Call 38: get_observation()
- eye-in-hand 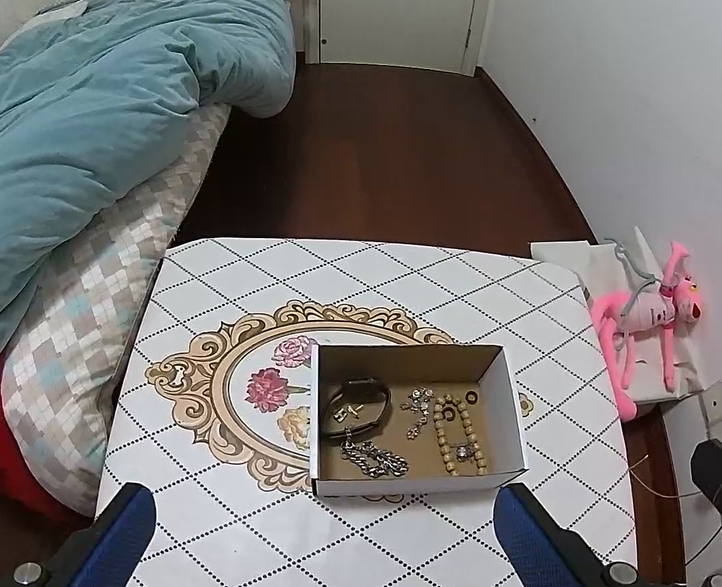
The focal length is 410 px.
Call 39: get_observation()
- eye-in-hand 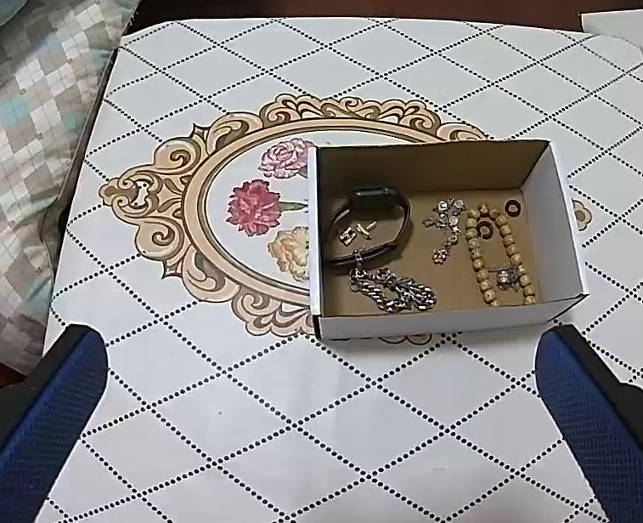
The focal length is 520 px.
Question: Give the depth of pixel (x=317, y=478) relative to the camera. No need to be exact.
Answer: 34 cm

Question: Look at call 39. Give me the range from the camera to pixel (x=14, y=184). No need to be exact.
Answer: 40 cm

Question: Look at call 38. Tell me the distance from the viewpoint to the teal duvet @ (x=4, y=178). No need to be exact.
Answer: 33 cm

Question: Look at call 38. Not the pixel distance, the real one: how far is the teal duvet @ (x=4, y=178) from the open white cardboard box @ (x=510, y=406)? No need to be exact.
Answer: 59 cm

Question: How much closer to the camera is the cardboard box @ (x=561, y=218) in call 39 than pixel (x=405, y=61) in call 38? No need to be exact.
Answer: 171 cm

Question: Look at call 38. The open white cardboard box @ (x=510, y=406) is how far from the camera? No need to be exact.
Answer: 34 cm

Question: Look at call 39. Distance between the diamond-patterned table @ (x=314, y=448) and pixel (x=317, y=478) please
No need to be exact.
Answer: 2 cm

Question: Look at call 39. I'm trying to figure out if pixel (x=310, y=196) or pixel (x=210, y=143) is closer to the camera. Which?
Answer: pixel (x=310, y=196)

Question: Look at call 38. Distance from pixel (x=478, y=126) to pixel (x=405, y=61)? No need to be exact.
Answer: 69 cm

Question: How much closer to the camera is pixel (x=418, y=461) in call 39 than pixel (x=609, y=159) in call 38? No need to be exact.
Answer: 70 cm

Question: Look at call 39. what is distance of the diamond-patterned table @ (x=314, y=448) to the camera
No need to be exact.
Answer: 35 cm

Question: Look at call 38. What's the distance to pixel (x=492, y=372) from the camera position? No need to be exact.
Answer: 38 cm

